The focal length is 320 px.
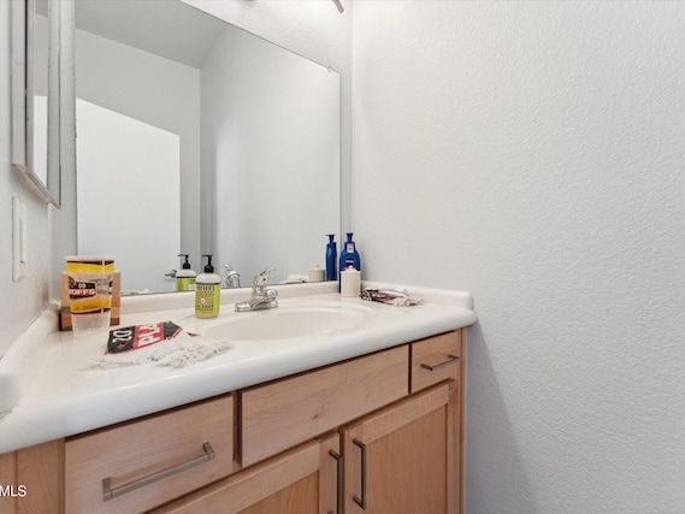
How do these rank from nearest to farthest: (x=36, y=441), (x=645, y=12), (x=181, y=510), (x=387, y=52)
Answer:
(x=36, y=441) < (x=181, y=510) < (x=645, y=12) < (x=387, y=52)

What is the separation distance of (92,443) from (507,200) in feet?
3.34

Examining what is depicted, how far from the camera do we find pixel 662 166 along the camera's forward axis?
70 centimetres

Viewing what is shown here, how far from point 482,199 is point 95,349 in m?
1.01

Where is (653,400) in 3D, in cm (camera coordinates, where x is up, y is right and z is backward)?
(-30, 65, -72)

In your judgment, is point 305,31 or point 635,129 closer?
point 635,129

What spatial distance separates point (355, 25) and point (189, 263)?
3.98 feet

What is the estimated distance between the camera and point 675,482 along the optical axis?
2.28 feet

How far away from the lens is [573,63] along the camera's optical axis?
2.67ft

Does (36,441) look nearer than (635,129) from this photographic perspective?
Yes

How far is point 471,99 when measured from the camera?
1000 millimetres

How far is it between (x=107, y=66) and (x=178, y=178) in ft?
1.09

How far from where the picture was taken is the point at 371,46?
4.34 feet

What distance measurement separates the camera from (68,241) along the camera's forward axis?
81cm

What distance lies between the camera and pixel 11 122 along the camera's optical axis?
0.44m

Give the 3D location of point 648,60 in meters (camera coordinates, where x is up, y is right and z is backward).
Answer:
(0.41, 0.64, -0.72)

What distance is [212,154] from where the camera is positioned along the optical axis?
3.44ft

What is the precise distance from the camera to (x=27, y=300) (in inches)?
21.5

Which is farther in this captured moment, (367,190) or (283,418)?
(367,190)

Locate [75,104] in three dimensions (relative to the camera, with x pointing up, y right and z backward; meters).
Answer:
(0.40, -0.70, -0.81)

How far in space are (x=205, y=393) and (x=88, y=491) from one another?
0.56 feet

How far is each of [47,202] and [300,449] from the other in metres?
0.76

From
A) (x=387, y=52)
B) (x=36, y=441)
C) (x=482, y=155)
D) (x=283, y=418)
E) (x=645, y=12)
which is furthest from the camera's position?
(x=387, y=52)
